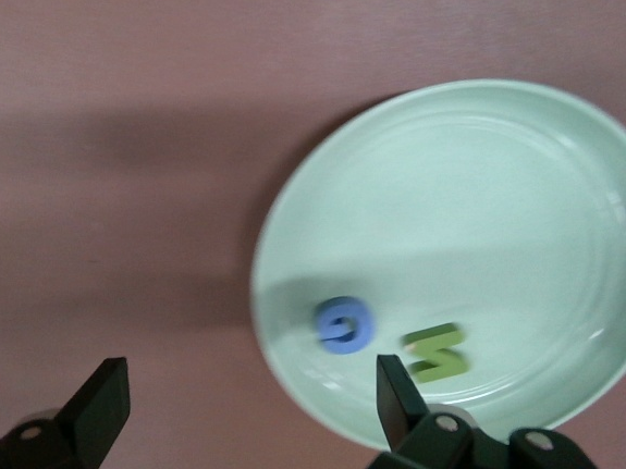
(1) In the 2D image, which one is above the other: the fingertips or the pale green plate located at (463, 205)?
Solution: The pale green plate located at (463, 205) appears above the fingertips in the 2D image.
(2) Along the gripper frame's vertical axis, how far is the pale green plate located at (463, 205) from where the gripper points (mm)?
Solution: The up/down offset of the pale green plate located at (463, 205) from the tool axis, in the end effector's frame, is 56 mm up.
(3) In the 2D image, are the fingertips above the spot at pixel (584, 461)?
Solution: Yes.
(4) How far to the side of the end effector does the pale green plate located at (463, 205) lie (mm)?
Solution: The side offset from the fingertips to the pale green plate located at (463, 205) works out to 103 mm right.
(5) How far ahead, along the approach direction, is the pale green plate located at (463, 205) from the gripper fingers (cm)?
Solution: Ignoring sideways offset, the pale green plate located at (463, 205) is ahead of the fingertips along the tool axis by 5 cm.
